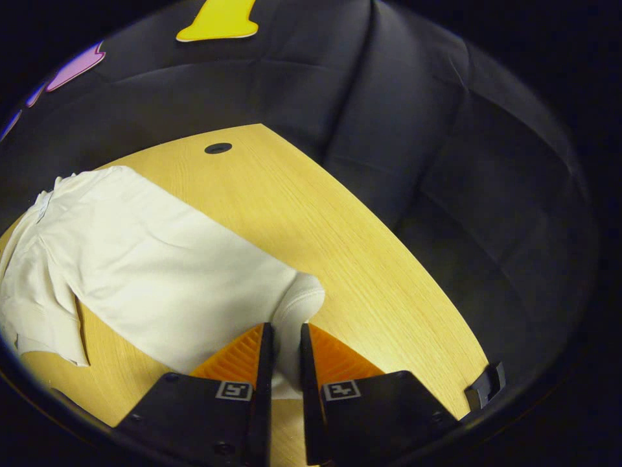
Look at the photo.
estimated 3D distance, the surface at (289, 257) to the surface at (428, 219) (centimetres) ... 42.2
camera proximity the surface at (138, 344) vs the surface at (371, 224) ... surface at (138, 344)
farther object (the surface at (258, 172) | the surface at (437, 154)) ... surface at (437, 154)
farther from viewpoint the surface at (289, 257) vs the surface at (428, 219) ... surface at (428, 219)
